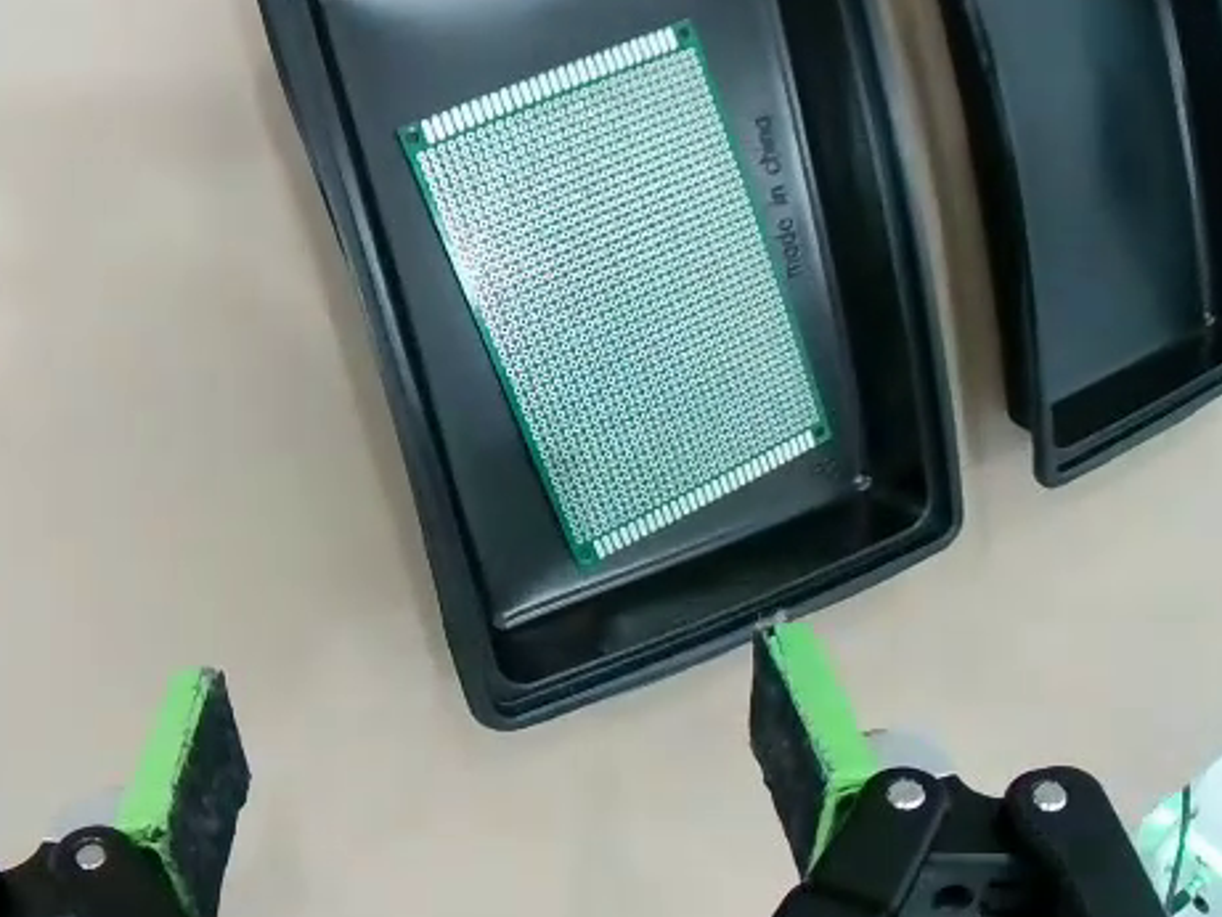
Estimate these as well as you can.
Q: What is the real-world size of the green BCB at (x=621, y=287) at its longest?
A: Approximately 11.8 cm
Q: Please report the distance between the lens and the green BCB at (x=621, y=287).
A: Approximately 23.5 cm
